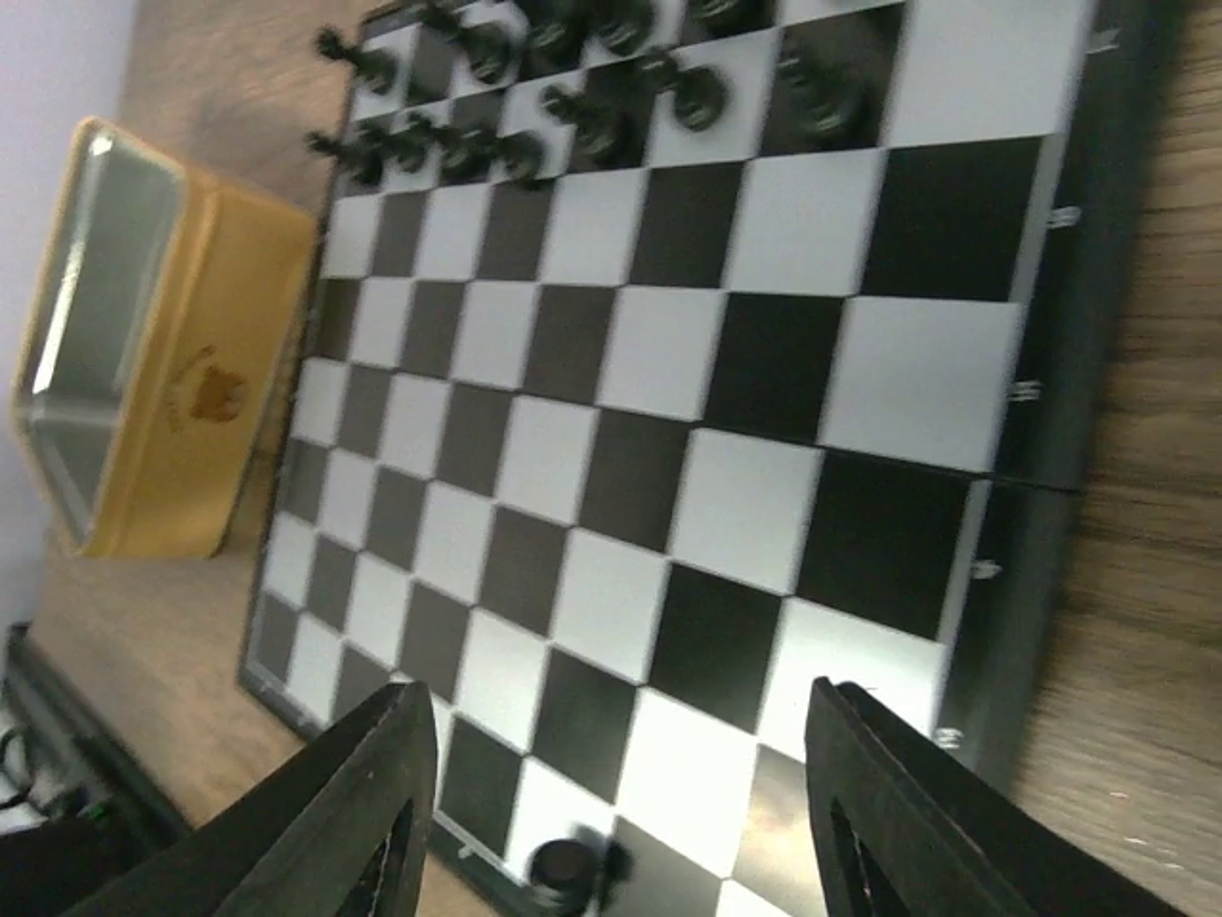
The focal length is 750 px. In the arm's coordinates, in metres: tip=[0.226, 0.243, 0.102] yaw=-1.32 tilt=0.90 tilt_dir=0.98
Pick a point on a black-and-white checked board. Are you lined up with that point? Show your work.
Black-and-white checked board: at (690, 430)
Going straight down, the gripper lands at: (849, 680)
Offset right in the picture: about -0.035 m
Offset up in the picture: about 0.056 m
Picture right, in the arm's axes = (cos(yaw), sin(yaw)) = (cos(-1.32), sin(-1.32)) = (0.248, -0.969)
Picture up, in the arm's axes = (-sin(yaw), cos(yaw)) = (0.969, 0.248)
Move = offset right * picture right + offset up * picture up = -0.035 * (0.248, -0.969) + 0.056 * (0.969, 0.248) = (0.046, 0.048) m
Target = tip + move = (0.226, 0.243) + (0.046, 0.048) = (0.272, 0.291) m
Length of the move = sqrt(0.046^2 + 0.048^2) = 0.066 m
Lined up (within 0.02 m)? 0.066 >= 0.02, so no
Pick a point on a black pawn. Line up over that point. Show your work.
Black pawn: at (697, 100)
Going straight down, the gripper lands at: (849, 680)
Offset right in the picture: about -0.025 m
Offset up in the picture: about 0.133 m
Picture right, in the arm's axes = (cos(yaw), sin(yaw)) = (cos(-1.32), sin(-1.32)) = (0.248, -0.969)
Picture up, in the arm's axes = (-sin(yaw), cos(yaw)) = (0.969, 0.248)
Move = offset right * picture right + offset up * picture up = -0.025 * (0.248, -0.969) + 0.133 * (0.969, 0.248) = (0.123, 0.057) m
Target = tip + move = (0.226, 0.243) + (0.123, 0.057) = (0.349, 0.300) m
Length of the move = sqrt(0.123^2 + 0.057^2) = 0.136 m
Lined up before the move (within 0.02 m)? 0.136 >= 0.02, so no
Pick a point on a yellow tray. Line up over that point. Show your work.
Yellow tray: at (176, 268)
Going straight down, the gripper lands at: (849, 680)
Offset right in the picture: about -0.254 m
Offset up in the picture: about 0.146 m
Picture right, in the arm's axes = (cos(yaw), sin(yaw)) = (cos(-1.32), sin(-1.32)) = (0.248, -0.969)
Picture up, in the arm's axes = (-sin(yaw), cos(yaw)) = (0.969, 0.248)
Move = offset right * picture right + offset up * picture up = -0.254 * (0.248, -0.969) + 0.146 * (0.969, 0.248) = (0.078, 0.282) m
Target = tip + move = (0.226, 0.243) + (0.078, 0.282) = (0.304, 0.525) m
Length of the move = sqrt(0.078^2 + 0.282^2) = 0.293 m
Lined up before the move (within 0.02 m)? 0.293 >= 0.02, so no
